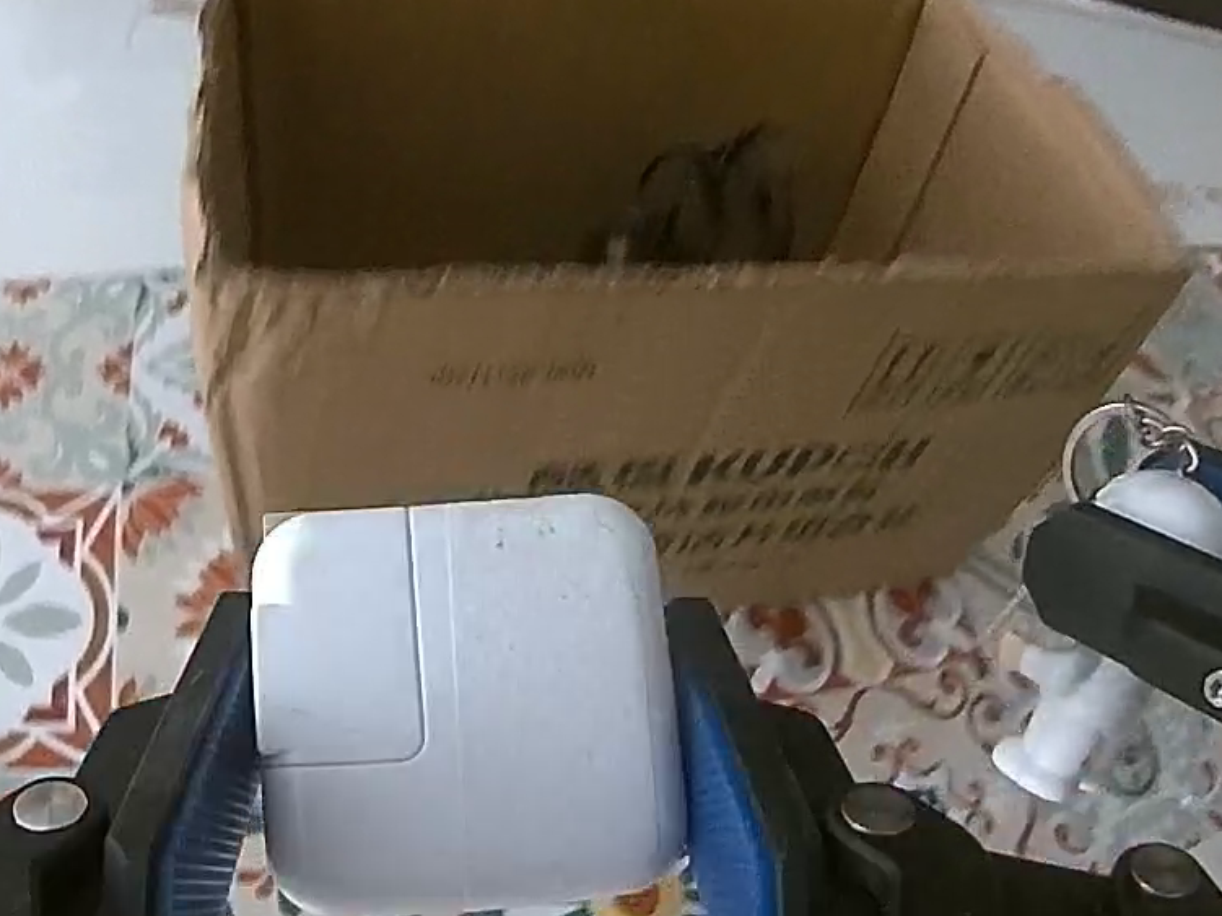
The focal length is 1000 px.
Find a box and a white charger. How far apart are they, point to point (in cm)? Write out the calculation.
Box: pixel (637, 303), depth ≈ 17.7 cm
White charger: pixel (464, 695), depth ≈ 9.5 cm
Offset in the image plane ≈ 5.3 cm
Depth offset = 17.7 − 9.5 = 8.2 cm
Total distance = √(offset in the image plane² + depth offset²) = √(5.3² + 8.2²) = 9.8 cm
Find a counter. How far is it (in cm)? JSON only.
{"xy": [20, 74], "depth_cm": 46.2}
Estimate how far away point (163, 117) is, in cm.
44.1
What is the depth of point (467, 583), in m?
0.099
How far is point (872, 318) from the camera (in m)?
0.190
